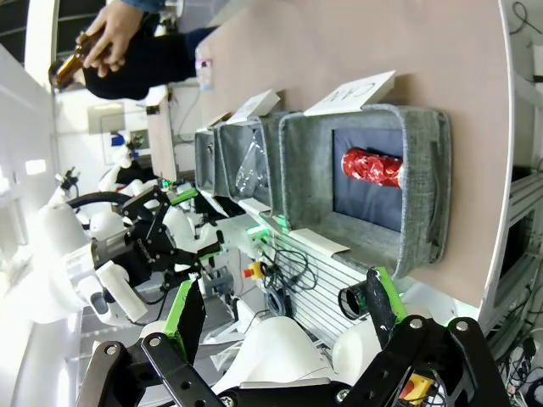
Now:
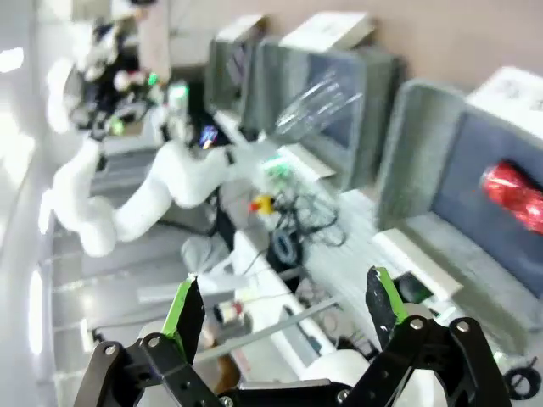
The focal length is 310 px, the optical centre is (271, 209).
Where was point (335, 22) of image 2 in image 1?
[255, 100]
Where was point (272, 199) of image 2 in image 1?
[261, 264]
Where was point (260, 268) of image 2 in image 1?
[257, 323]
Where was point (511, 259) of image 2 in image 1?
[392, 221]
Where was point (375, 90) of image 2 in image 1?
[275, 137]
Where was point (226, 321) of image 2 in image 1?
hidden
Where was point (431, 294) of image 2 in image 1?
hidden
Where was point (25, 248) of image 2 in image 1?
[52, 339]
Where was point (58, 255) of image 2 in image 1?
[85, 354]
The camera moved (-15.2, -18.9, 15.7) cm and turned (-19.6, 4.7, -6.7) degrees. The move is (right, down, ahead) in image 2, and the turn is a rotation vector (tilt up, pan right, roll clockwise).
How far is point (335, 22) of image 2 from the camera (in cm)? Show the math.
In image 1: (255, 100)
Lens distortion: too large to triangulate
Depth ≈ 42.9 cm
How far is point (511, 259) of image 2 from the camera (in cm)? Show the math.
In image 1: (392, 221)
Lens distortion: too large to triangulate
Depth ≈ 31.7 cm
